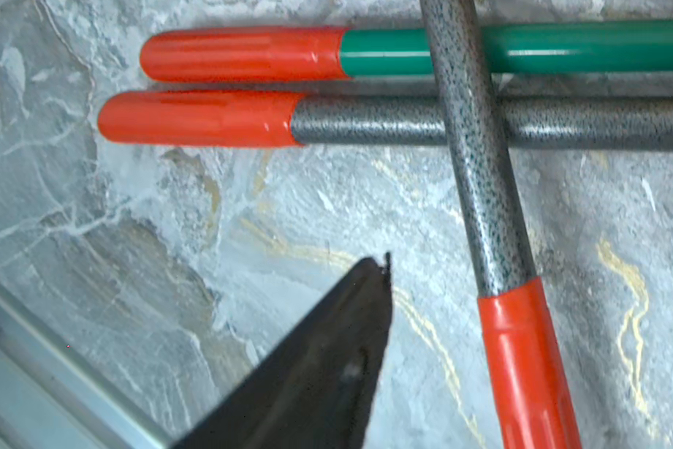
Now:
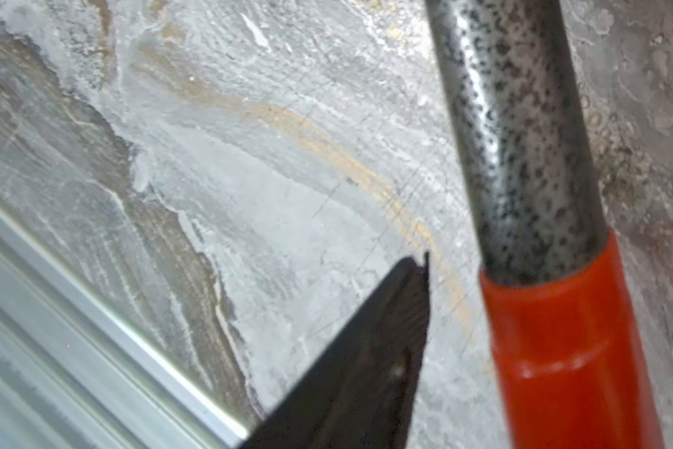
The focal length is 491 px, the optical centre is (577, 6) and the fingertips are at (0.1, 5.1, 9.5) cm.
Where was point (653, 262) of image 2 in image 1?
[570, 321]
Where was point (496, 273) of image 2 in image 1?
[487, 289]
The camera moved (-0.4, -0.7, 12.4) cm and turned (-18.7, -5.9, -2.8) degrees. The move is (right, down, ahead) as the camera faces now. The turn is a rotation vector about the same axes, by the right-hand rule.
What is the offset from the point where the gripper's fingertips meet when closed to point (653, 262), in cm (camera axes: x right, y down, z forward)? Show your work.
In image 1: (570, 321)
Lens distortion: small, but non-square pixels can throw off triangulation
Depth by eye ≈ 12.9 cm
Right of the camera ≈ 2.0 cm
Down from the camera ≈ 6.3 cm
Offset = (right, down, depth) − fingertips = (2.0, 6.3, 12.9) − (0.1, 5.1, 9.5) = (1.9, 1.2, 3.4) cm
Is that point where the fingertips would close? no
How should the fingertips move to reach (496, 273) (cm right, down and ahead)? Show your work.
In image 1: (487, 289)
Lens distortion: small, but non-square pixels can throw off triangulation
Depth by eye ≈ 7.9 cm
Right of the camera ≈ -1.3 cm
Down from the camera ≈ 4.0 cm
Offset = (right, down, depth) − fingertips = (-1.3, 4.0, 7.9) − (0.1, 5.1, 9.5) = (-1.4, -1.1, -1.6) cm
Is that point where the fingertips would close? maybe
